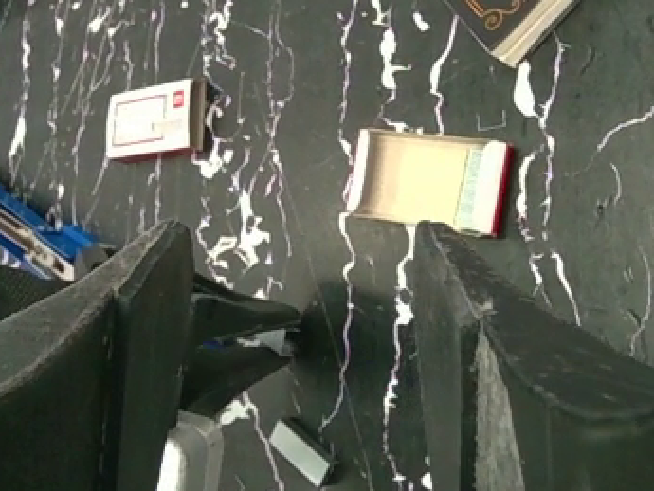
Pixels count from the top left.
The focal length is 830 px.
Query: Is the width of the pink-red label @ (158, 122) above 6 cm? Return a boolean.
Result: False
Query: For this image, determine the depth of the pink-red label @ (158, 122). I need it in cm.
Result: Approx. 46.2 cm.
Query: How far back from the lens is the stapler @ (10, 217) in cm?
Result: Approx. 51.4 cm.
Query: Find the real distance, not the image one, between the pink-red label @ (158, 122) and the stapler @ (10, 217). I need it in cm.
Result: Approx. 13.1 cm.
